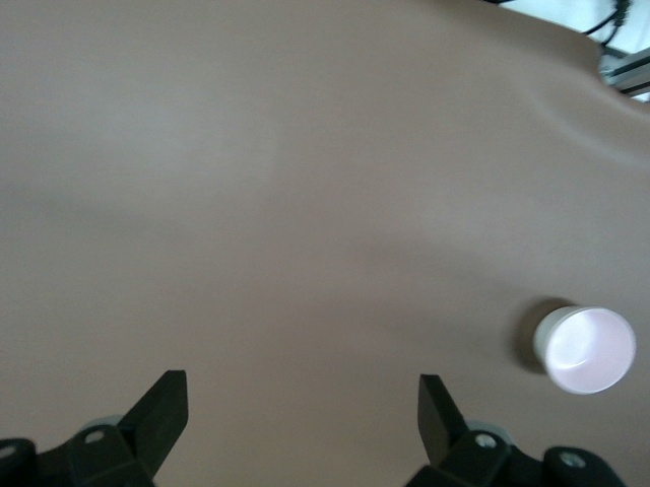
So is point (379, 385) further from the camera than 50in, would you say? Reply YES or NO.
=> NO.
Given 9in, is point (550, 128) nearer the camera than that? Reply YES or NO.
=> NO.
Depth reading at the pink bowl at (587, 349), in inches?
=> 21.9in.
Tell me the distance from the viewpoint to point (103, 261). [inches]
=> 20.9in.
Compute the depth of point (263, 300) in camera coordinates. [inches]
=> 21.5in.
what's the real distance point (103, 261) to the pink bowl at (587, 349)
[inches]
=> 27.1in.
